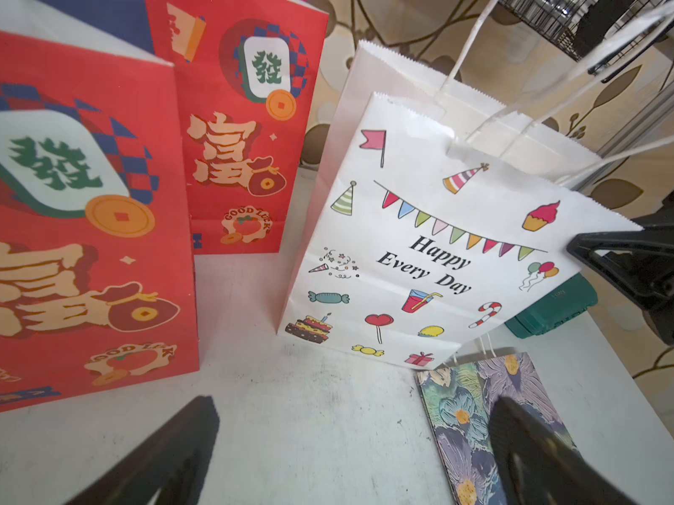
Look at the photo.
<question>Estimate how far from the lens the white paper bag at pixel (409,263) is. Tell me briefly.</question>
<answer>23.5 cm.</answer>
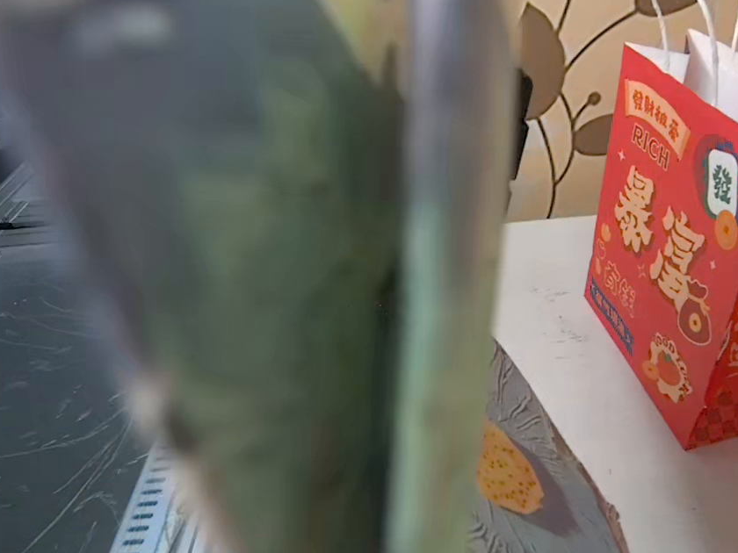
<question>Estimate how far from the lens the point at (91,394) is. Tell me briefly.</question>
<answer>64.9 cm.</answer>
